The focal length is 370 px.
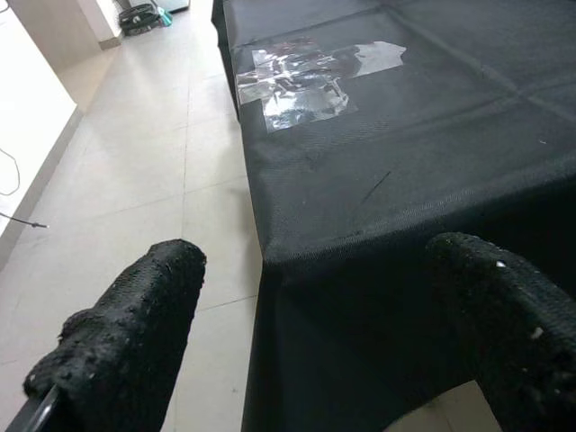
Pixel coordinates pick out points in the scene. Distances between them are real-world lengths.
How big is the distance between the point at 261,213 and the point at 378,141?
0.10 m

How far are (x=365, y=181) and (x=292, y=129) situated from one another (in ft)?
0.32

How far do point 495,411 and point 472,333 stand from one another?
15mm

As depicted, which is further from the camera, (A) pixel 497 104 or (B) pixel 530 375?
(A) pixel 497 104

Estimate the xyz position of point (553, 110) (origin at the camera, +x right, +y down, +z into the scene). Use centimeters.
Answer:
(18.2, -7.4, 25.3)

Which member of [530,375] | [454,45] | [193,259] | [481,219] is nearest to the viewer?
[530,375]

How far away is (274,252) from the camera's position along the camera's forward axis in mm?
212

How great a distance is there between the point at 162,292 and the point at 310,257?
13.9 centimetres

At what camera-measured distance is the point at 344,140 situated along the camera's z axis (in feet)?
0.93

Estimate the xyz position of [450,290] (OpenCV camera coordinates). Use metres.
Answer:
(0.038, 0.018, 0.087)

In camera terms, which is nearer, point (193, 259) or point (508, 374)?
point (508, 374)

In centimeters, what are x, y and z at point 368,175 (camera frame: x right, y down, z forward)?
(5.2, -2.7, 24.7)

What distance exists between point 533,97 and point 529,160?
0.08 metres

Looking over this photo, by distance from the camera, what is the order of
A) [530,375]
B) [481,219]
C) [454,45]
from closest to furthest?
[530,375] → [481,219] → [454,45]

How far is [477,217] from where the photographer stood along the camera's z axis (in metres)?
0.21

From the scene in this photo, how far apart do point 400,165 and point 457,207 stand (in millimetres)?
53

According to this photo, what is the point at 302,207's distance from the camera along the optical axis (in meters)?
0.24

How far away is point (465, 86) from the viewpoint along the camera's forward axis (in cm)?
29.9

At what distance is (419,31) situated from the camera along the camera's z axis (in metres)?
0.40

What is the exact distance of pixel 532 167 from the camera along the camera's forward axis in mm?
216

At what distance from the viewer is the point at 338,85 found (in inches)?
13.98

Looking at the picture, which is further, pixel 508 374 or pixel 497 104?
pixel 497 104

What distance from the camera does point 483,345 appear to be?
74 millimetres
